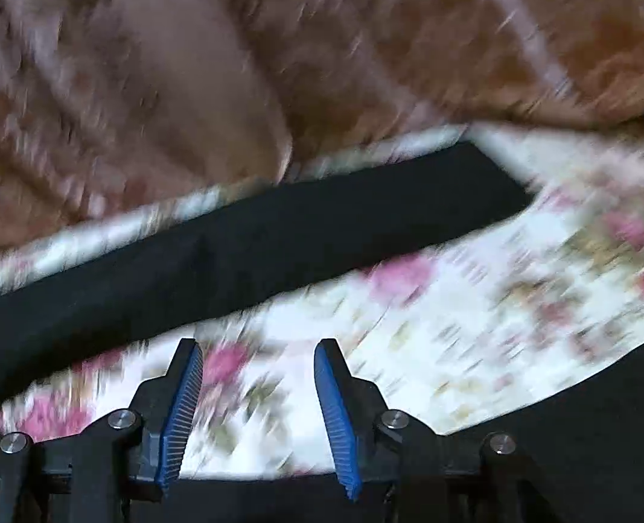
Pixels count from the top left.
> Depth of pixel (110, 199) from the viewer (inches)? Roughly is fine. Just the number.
18
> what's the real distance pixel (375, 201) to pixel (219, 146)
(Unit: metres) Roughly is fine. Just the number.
0.20
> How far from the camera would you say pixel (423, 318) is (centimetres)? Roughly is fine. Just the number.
25
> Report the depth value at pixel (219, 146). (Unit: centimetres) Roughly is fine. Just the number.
41
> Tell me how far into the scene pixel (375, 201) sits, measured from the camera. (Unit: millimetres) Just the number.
333
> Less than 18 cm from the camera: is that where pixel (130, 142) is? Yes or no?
No
